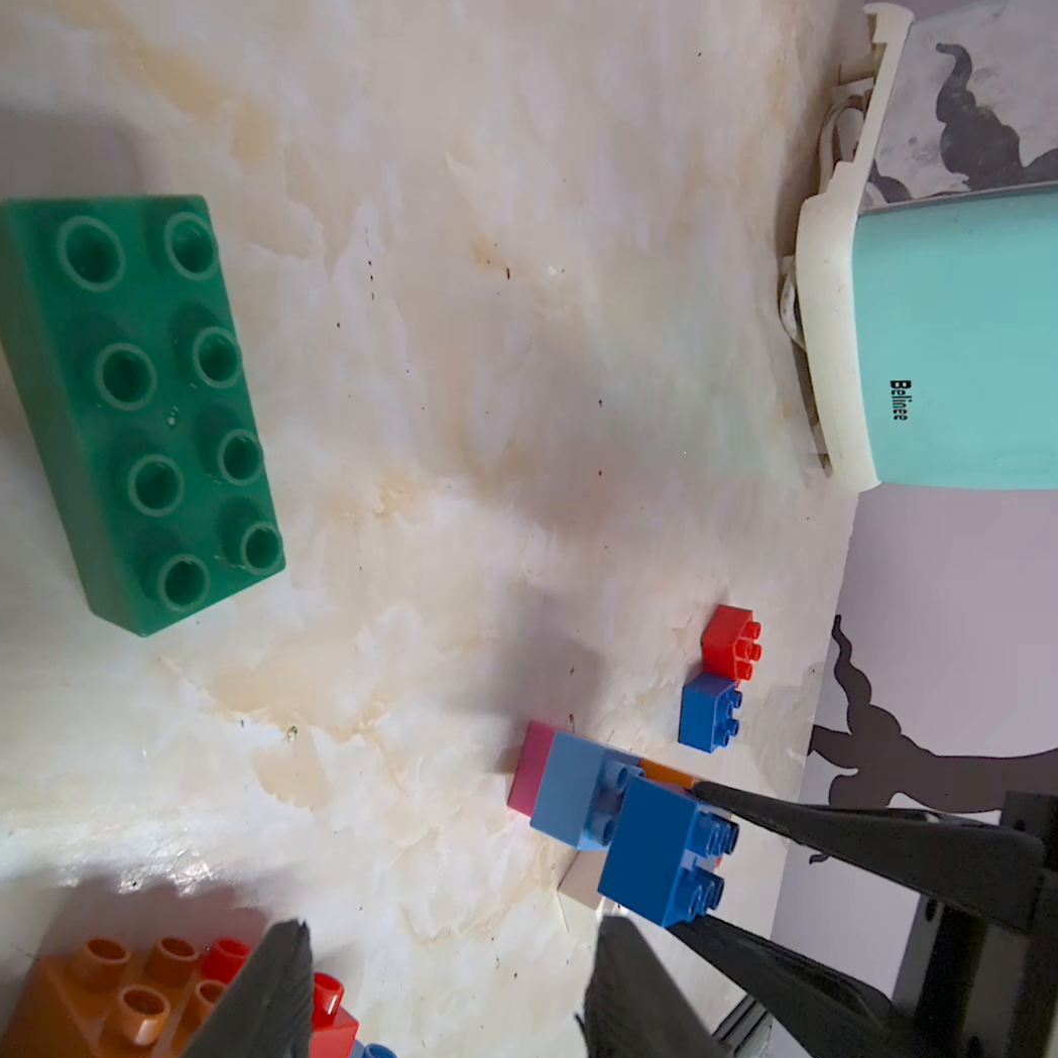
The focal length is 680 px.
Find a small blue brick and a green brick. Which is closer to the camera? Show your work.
Small blue brick: at (669, 837), depth ≈ 18.2 cm
Green brick: at (97, 273), depth ≈ 9.9 cm
Comparison: 9.9 < 18.2
Answer: green brick
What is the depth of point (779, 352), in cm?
41.9
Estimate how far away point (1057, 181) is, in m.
0.321
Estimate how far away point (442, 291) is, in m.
0.182
